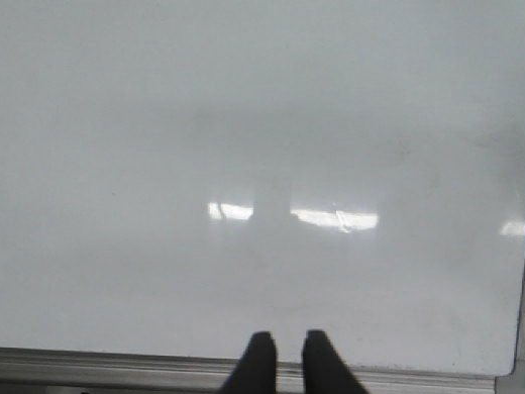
In the wrist camera image, what side-to-side and up-down translation aligns the tool tip with the whiteboard at pixel (x=199, y=176)?
Answer: Go 5.1 centimeters left and 0.2 centimeters up.
How much does the wrist need to advance for the fingertips to be even with the whiteboard at pixel (x=199, y=176)?
Answer: Roughly 17.4 centimeters.
